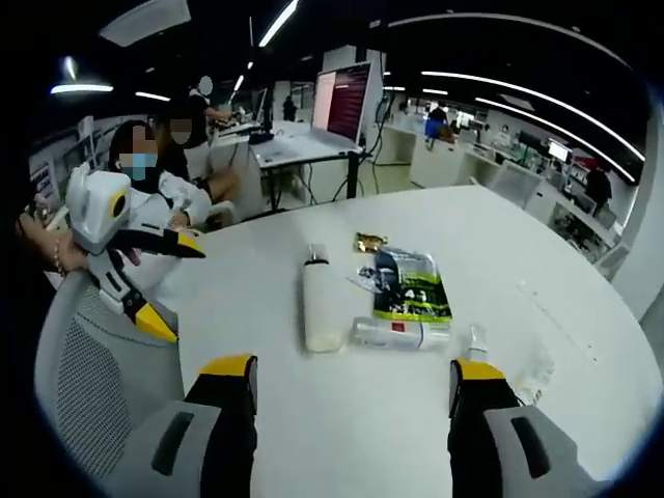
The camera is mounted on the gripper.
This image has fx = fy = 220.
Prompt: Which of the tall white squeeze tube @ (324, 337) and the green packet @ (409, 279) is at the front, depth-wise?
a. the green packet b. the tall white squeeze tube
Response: b

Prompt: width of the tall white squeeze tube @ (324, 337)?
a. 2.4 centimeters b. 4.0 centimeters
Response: b

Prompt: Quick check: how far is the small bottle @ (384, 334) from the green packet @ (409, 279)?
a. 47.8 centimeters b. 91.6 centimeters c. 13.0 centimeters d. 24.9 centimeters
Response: c

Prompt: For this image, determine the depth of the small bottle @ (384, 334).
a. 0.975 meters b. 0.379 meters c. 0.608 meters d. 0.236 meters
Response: d

